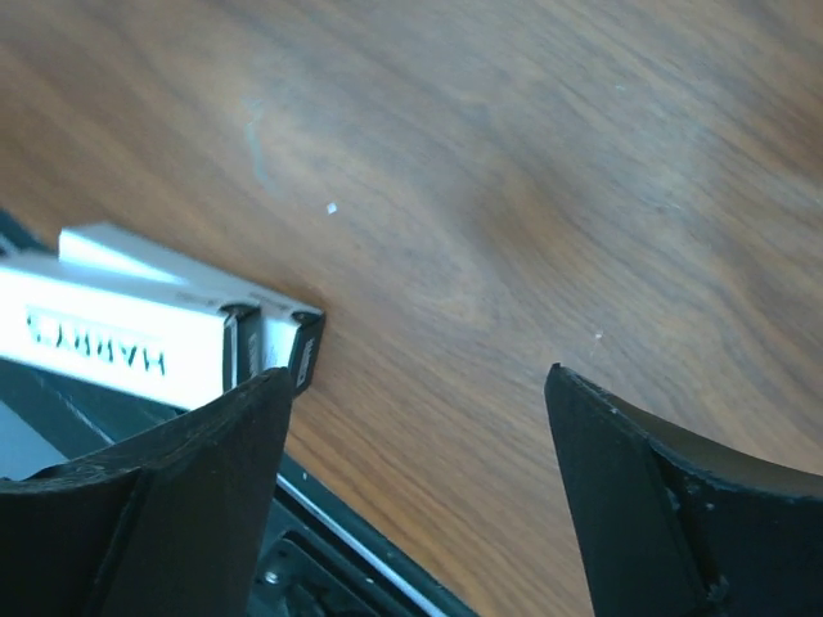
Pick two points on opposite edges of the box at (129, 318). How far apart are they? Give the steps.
Physical span ~ 6.3 cm
Endpoints: (114, 388), (138, 277)
Span in the image = sqrt((138 - 114)**2 + (388 - 277)**2) = 114 px
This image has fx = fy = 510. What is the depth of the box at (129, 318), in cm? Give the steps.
Depth = focal length * physical span / span in the image = 510 * 6.3 / 114 = 28.2 cm
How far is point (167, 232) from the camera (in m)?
0.325
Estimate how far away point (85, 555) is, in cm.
6.0
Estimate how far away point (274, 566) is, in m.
0.368
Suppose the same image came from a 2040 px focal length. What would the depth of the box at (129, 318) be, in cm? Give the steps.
Depth = focal length * physical span / span in the image = 2040 * 6.3 / 114 = 112.7 cm
